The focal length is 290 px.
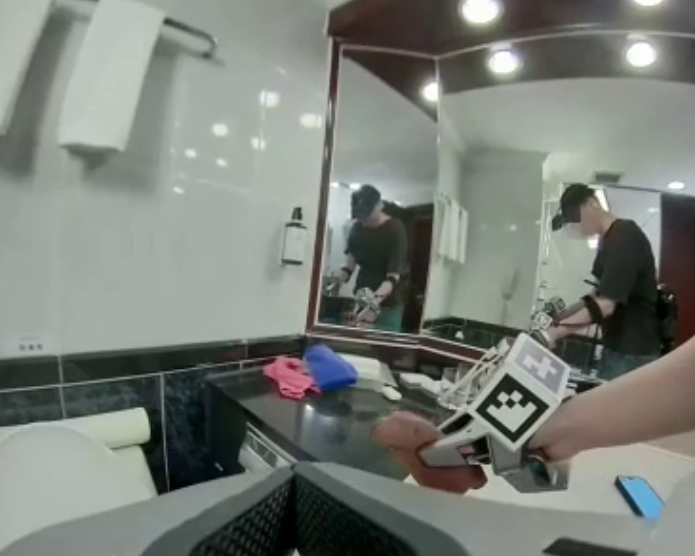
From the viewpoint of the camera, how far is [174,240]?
57.9cm

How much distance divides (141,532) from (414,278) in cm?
100.8

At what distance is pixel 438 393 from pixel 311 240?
0.595 metres

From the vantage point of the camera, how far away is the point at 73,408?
39.3 centimetres

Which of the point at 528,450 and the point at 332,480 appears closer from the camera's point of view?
the point at 332,480

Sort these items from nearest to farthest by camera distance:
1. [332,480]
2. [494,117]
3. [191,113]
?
[332,480], [191,113], [494,117]

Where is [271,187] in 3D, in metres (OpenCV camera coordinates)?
(-0.208, -0.260, 0.788)

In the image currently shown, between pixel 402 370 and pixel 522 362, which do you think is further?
pixel 402 370

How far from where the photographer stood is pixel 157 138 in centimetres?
52.8

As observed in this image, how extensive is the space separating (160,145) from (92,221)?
0.744 feet

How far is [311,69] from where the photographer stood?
874mm

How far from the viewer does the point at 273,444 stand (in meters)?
0.492

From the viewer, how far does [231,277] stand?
27.81 inches

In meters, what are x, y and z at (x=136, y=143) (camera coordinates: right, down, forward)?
(-0.429, -0.305, 0.492)

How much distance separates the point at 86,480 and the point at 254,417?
0.341m

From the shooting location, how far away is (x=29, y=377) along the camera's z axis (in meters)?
0.326

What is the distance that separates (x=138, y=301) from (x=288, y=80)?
769 mm

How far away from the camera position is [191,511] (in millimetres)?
58

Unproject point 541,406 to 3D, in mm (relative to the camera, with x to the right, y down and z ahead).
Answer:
(181, 109, 229)

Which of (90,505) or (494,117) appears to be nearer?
(90,505)

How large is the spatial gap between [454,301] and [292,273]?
654 millimetres

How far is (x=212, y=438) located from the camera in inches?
25.60

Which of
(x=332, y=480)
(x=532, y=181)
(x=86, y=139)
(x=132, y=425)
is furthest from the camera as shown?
(x=532, y=181)
